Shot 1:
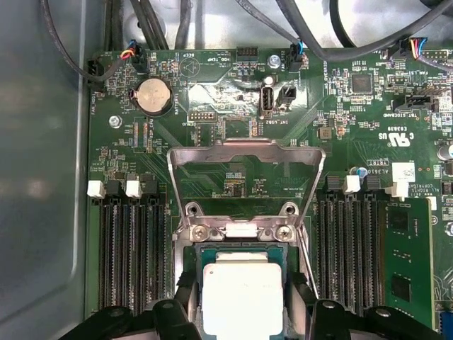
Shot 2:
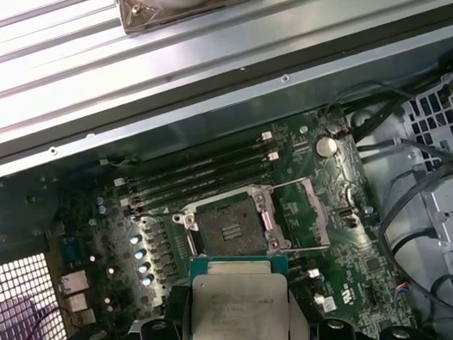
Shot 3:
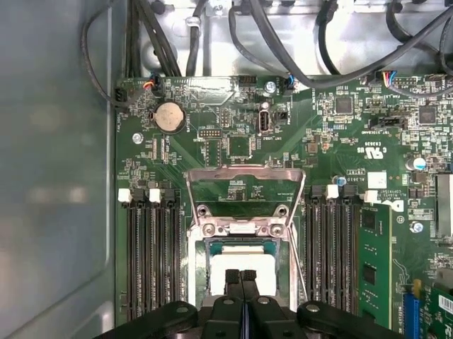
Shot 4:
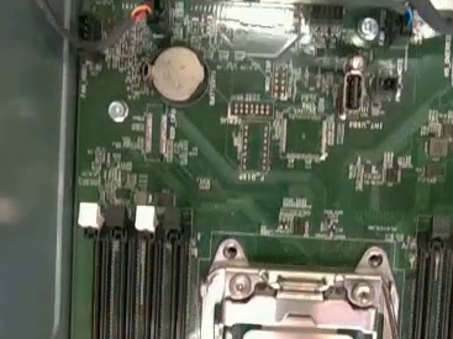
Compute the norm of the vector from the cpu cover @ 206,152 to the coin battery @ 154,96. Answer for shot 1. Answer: It comes to 2.8 in.
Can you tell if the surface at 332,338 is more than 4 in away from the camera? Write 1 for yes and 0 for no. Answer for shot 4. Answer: 1
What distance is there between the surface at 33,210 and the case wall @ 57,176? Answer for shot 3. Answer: I'd say 0.9 in.
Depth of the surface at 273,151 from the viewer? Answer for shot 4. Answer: I'd estimate 7.5 in.
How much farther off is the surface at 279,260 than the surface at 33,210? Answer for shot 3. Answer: The surface at 279,260 sits 2.8 in further back.
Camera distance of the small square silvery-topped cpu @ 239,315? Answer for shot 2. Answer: About 5.9 in from the camera.
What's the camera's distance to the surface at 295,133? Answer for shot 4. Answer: 7.4 in.
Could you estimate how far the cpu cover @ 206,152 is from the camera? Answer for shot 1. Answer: The camera is 4.3 in from the cpu cover @ 206,152.
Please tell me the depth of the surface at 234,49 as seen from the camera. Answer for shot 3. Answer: Close to 8.4 in.
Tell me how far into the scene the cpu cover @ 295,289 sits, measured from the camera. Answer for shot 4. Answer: Roughly 7.1 in.
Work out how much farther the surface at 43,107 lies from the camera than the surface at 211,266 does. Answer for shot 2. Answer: The gap is 8.4 in.
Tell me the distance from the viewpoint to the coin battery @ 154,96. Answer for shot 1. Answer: Close to 6.3 in.
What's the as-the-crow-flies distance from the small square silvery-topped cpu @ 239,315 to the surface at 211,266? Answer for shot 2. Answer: ~1.0 in
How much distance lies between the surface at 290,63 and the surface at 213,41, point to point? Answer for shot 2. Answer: Looks like 7.9 in.
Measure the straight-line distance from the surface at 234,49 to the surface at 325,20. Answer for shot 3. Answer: Around 2.7 in.
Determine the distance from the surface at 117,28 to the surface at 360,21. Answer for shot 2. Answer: Looks like 10.5 in.
